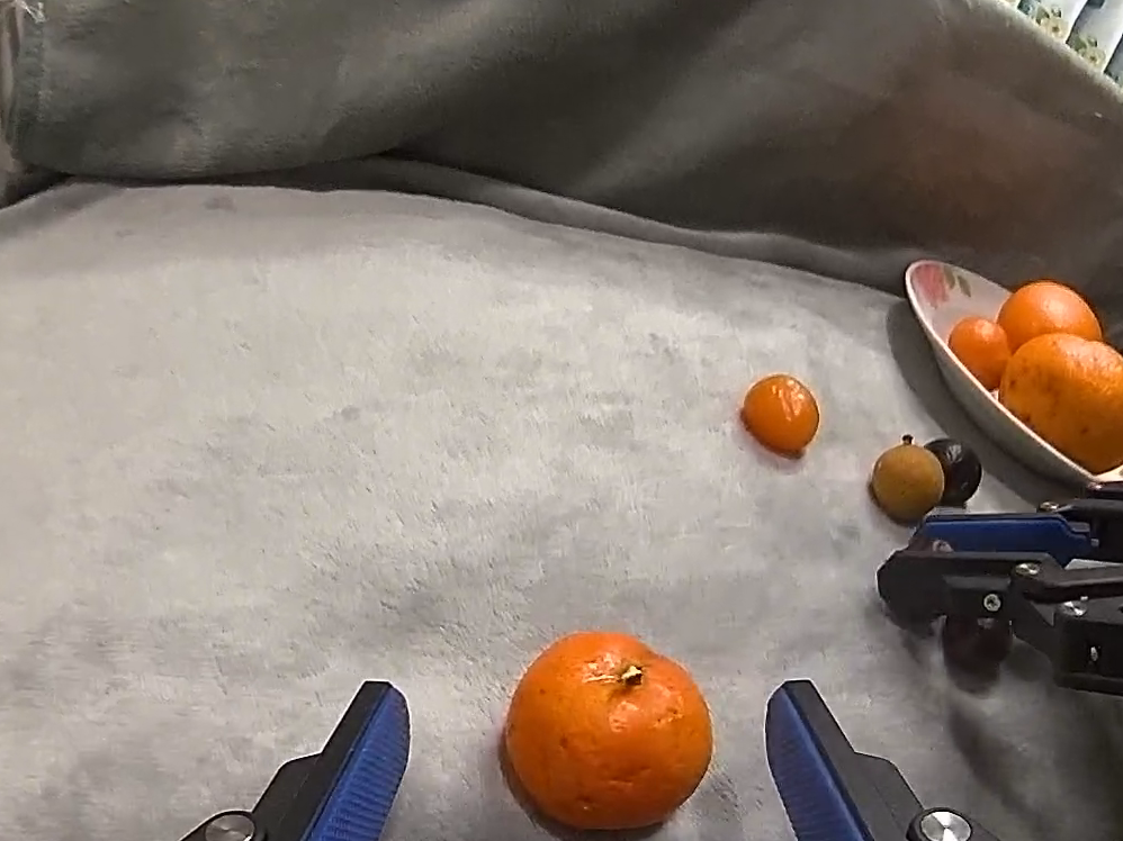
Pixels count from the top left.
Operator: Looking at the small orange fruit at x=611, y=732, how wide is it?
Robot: 3.9 centimeters
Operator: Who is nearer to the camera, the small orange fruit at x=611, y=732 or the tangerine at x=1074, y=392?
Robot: the small orange fruit
